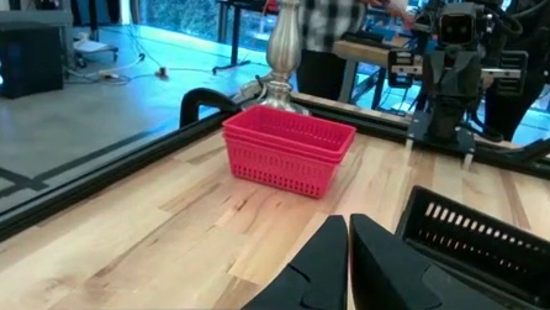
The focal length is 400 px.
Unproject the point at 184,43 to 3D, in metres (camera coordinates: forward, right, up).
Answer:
(5.247, -1.145, 1.416)

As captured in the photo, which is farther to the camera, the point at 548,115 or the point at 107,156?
the point at 548,115

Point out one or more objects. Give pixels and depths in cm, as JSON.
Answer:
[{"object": "red baskets", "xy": [285, 150], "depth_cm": 49.1}]

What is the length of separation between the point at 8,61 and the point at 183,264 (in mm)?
3482

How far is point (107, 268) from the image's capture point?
1.173 feet

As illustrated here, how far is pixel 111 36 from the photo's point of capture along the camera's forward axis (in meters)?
5.128

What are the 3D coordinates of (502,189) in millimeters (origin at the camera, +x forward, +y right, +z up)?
(609, 366, -55)

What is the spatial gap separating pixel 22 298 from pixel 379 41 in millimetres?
2244

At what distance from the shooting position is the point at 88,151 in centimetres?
265.5

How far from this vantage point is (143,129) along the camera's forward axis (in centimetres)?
311.9

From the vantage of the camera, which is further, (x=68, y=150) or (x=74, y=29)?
(x=74, y=29)

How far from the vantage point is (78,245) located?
1.249ft

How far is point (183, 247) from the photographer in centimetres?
39.6

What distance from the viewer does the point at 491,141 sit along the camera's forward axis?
30.49 inches

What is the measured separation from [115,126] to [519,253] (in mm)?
3101

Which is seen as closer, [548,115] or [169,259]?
[169,259]

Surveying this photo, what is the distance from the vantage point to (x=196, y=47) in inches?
205.70

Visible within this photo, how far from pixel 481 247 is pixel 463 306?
0.367m
